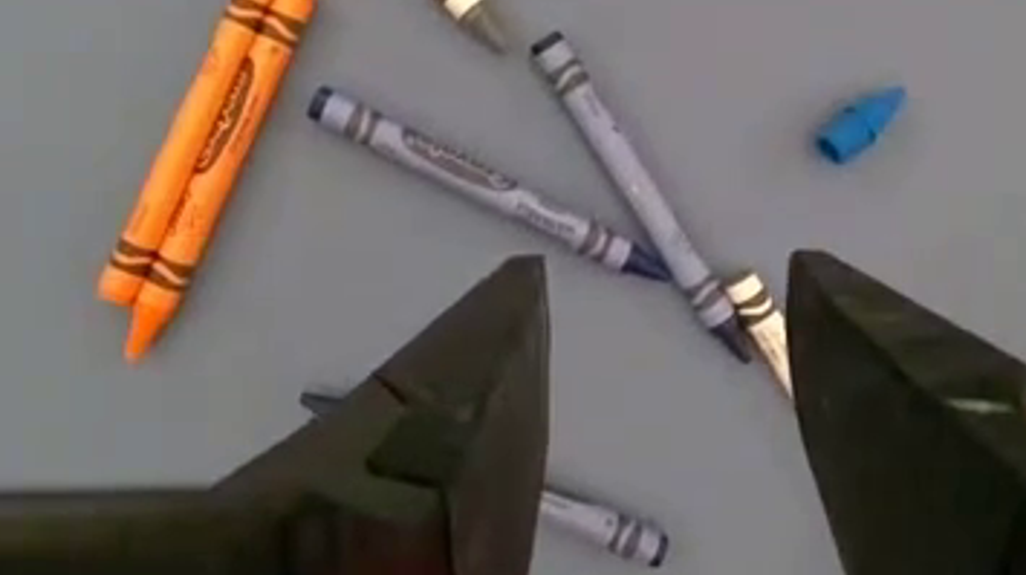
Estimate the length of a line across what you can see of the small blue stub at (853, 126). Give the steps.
Actual size ≈ 2.6 cm
Edge pixels: (822, 158), (894, 86)
Size in the image = √((894 - 822)² + (158 - 86)²) = 102 px
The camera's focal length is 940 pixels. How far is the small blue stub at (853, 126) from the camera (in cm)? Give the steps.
Depth = focal length · actual size / size in the image = 940 · 2.6 / 102 = 24.0 cm
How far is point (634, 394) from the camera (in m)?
0.227
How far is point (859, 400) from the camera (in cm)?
8.3
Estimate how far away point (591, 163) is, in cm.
22.7
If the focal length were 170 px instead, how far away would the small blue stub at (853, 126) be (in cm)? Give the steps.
Depth = focal length · actual size / size in the image = 170 · 2.6 / 102 = 4.3 cm
